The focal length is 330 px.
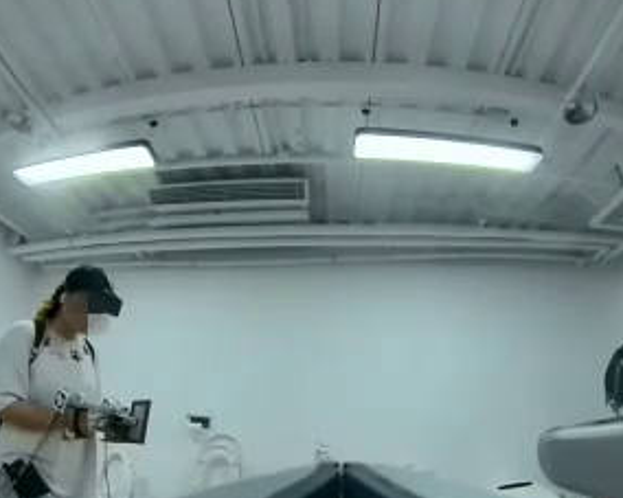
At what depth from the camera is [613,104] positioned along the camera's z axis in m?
1.62

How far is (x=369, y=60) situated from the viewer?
1756mm

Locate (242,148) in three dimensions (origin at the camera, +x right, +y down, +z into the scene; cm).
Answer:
(-50.2, -73.6, 239.4)

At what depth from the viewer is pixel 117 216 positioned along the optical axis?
9.764 ft

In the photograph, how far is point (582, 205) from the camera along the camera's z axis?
2.59 meters

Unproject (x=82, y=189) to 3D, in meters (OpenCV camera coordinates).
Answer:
(-2.046, -0.578, 2.718)

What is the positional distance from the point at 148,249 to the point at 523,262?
356.8 centimetres

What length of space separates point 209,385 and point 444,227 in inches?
92.88

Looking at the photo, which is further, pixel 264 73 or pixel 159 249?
pixel 159 249

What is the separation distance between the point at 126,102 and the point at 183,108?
395 mm

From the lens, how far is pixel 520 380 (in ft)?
7.81

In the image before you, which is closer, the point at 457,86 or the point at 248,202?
the point at 457,86

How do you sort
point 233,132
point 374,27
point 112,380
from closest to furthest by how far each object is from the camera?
point 374,27 → point 233,132 → point 112,380

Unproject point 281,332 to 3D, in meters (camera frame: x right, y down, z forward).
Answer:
(-0.260, 0.705, 2.751)

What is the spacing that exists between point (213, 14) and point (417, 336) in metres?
2.65

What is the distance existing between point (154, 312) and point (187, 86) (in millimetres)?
2029

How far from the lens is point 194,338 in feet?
9.09

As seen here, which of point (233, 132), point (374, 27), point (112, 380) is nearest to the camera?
point (374, 27)

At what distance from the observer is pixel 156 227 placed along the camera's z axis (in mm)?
2825

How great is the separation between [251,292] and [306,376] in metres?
0.90

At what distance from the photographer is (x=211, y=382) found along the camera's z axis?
8.443 ft

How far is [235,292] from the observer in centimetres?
296.1

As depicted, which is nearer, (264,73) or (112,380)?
(264,73)
